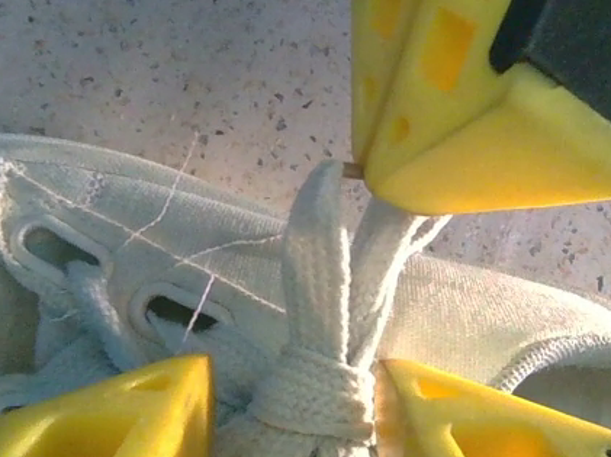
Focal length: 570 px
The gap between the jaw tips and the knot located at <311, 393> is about 3 millimetres.
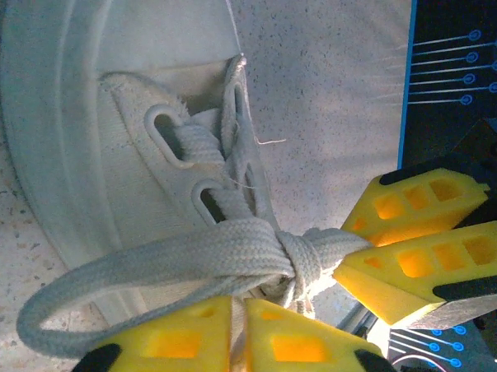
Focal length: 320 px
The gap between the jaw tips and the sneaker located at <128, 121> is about 70 millimetres.
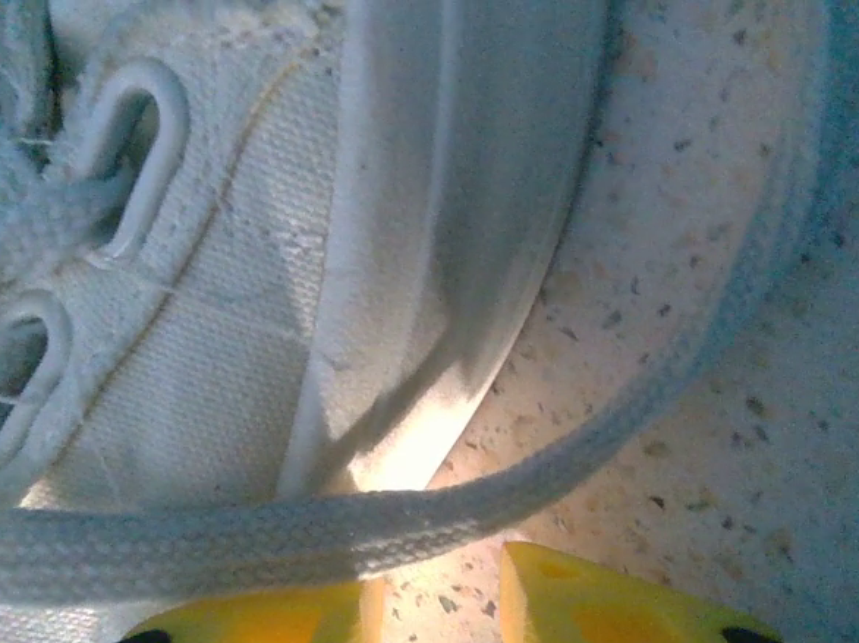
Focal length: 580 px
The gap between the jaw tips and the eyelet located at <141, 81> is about 109 millimetres.
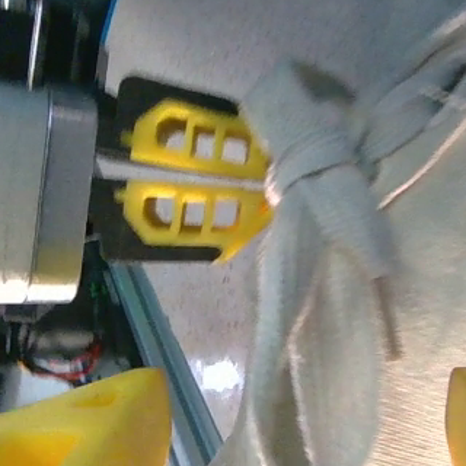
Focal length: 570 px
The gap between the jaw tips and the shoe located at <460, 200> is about 63 millimetres.
